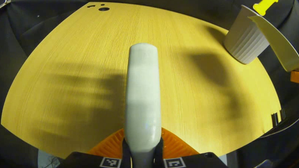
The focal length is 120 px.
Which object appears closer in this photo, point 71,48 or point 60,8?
point 71,48

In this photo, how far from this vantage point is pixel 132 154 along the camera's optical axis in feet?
0.319

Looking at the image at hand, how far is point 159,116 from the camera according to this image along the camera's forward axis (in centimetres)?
11.7

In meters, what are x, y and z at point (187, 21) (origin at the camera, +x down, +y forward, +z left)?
(-0.342, 0.495, -0.197)

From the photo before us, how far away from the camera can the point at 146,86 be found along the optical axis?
0.124m

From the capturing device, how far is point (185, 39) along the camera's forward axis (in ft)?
1.279

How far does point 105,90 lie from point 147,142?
0.524ft

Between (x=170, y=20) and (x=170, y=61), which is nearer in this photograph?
(x=170, y=61)

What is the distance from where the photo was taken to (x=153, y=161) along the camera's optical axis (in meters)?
0.097

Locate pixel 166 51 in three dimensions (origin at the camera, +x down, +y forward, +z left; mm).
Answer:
(-103, 328, -50)

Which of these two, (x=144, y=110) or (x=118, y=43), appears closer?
(x=144, y=110)

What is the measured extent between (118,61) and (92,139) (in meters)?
0.204

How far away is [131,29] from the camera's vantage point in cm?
35.5

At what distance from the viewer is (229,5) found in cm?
40.3

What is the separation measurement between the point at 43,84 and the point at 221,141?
17.31 inches

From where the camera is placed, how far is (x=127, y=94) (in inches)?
4.78

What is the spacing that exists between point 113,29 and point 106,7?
25.0cm
